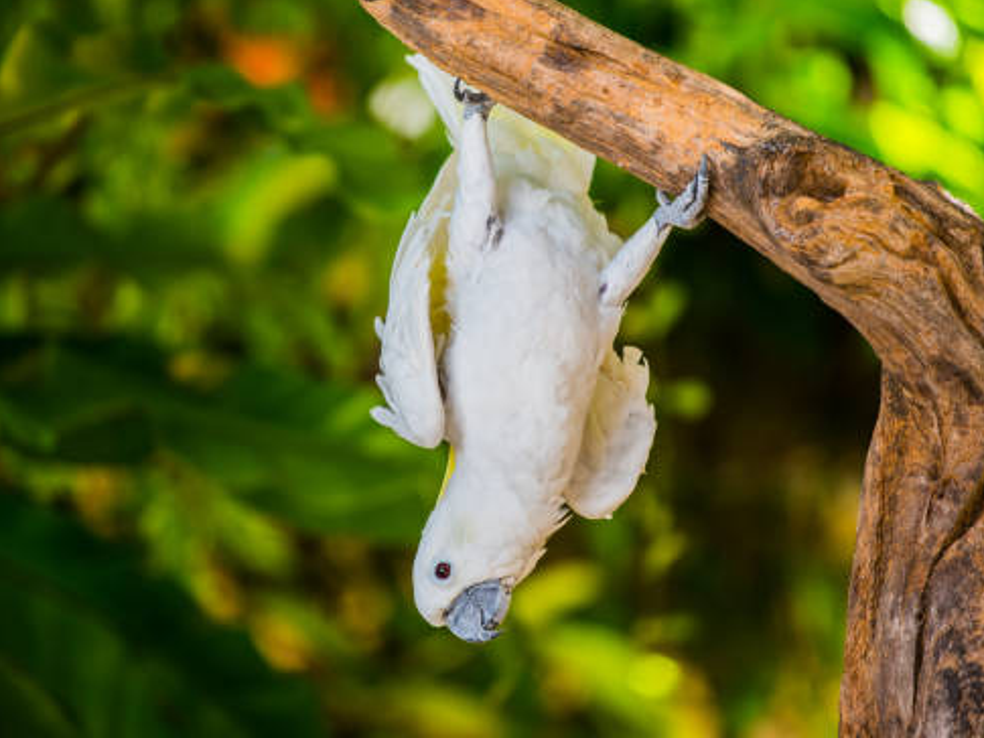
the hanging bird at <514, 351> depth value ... 108 centimeters
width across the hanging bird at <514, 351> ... 16 centimeters
